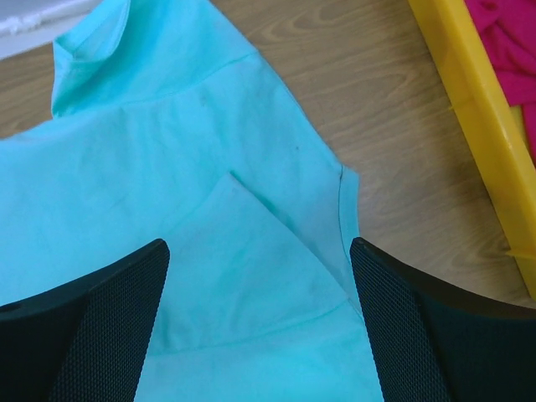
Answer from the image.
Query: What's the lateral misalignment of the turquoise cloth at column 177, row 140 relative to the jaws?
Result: Left 7.1 centimeters
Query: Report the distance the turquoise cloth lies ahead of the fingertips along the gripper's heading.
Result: Approximately 13.9 centimeters
